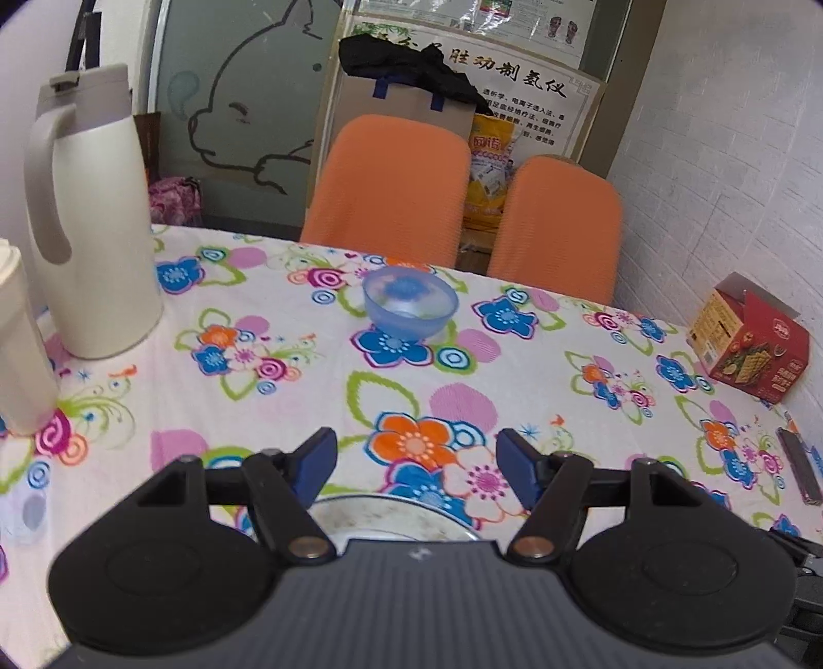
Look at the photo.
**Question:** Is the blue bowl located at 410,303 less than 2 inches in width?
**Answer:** no

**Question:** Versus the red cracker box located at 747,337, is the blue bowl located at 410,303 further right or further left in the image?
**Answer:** left

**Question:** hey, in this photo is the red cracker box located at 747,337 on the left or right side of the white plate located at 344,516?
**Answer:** right

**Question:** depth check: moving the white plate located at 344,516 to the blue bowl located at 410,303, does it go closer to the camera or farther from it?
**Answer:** farther

